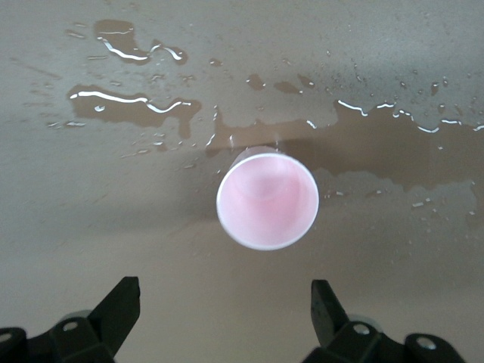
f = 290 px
**Question:** Euclidean distance, fingertips → the pink cup, in inches? A rough figure will do.
**Answer:** 6 in

